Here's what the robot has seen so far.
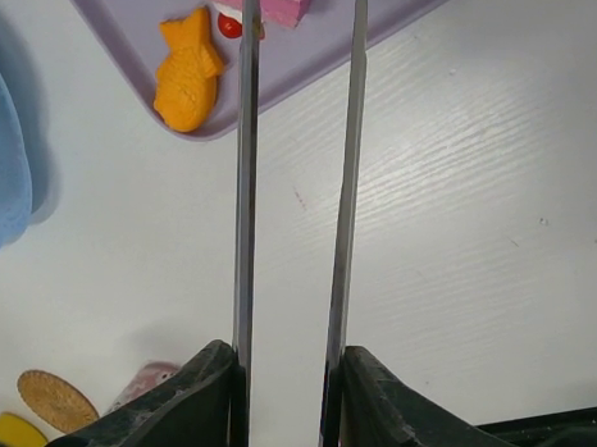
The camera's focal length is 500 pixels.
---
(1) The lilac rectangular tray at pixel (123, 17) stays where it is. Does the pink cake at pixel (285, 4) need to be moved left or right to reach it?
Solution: left
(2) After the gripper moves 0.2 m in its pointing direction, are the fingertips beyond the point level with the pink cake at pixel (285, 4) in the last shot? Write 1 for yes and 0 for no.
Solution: 1
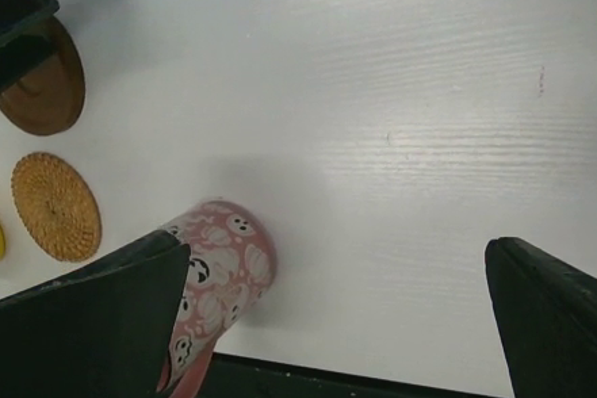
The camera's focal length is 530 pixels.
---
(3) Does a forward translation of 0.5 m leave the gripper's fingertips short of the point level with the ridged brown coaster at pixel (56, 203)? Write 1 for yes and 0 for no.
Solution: 0
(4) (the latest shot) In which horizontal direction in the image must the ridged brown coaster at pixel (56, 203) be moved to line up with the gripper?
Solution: right
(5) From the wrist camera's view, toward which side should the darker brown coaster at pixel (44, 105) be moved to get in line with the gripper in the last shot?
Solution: right
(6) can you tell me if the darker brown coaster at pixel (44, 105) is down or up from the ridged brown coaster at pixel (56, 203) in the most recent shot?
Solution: up
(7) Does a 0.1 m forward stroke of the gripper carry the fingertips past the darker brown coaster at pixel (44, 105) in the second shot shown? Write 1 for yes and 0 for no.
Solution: 0
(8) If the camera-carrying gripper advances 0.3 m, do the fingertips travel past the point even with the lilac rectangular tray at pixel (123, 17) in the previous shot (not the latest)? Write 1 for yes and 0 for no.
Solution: 1
